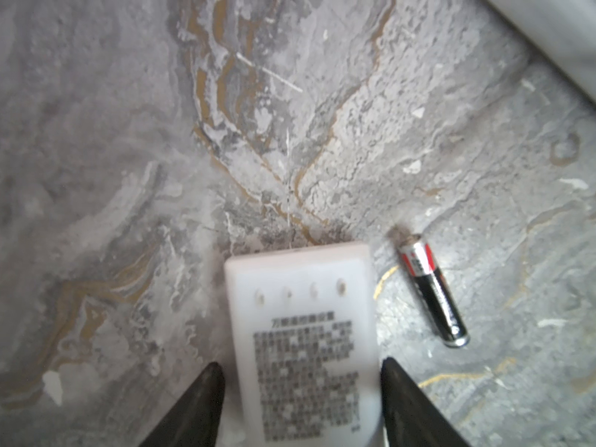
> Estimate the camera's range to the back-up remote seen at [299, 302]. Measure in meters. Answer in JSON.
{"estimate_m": 0.080}
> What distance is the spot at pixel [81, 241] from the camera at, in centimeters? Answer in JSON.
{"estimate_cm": 9.2}
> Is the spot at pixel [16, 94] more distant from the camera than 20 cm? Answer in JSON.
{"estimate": false}
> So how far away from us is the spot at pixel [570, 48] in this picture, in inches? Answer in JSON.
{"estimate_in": 3.3}
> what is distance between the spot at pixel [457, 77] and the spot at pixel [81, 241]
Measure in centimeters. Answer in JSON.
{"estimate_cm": 15.2}
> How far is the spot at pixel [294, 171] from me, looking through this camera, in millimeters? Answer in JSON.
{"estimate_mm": 95}
